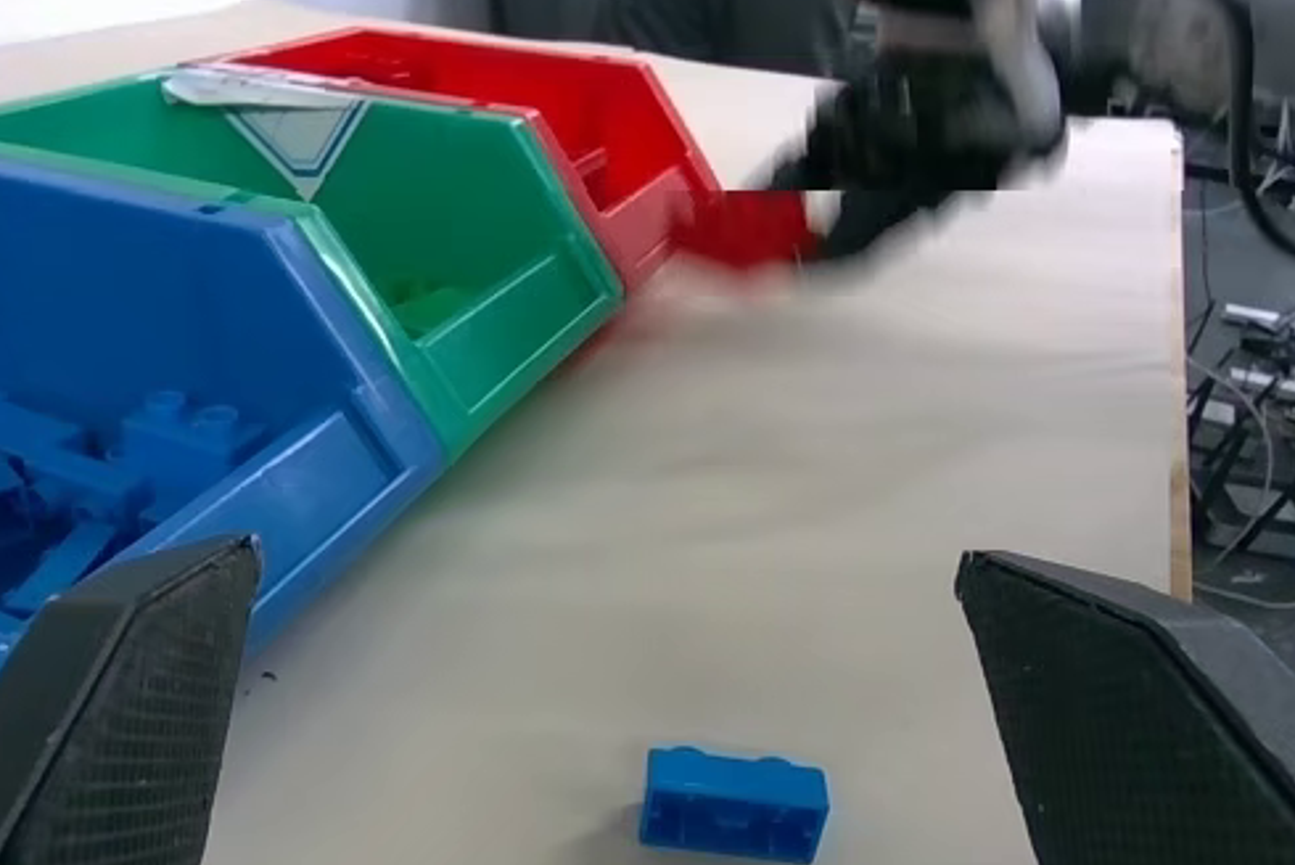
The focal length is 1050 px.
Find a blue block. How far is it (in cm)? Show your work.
Position in the image: (762, 810)
Edge pixels: (646, 793), (824, 815)
Span in pixels = sqrt((824 - 646)^2 + (815 - 793)^2) = 179 px
Actual span: about 3.2 cm
Distance from the camera = focal length * actual span / span in pixels = 1050 * 3.2 / 179 = 18.8 cm
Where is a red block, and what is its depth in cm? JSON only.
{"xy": [603, 99], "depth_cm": 42.2}
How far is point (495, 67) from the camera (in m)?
0.43
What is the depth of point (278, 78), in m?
0.36
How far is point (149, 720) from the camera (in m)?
0.07
